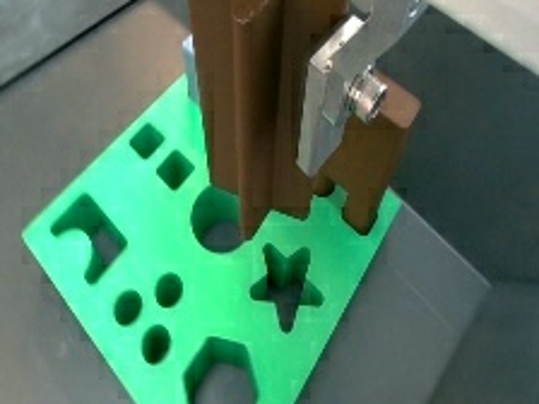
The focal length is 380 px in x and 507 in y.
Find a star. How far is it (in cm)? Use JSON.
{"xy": [285, 284], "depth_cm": 33.4}
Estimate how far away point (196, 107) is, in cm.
37.5
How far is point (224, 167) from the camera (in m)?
0.177
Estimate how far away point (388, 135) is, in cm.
24.2
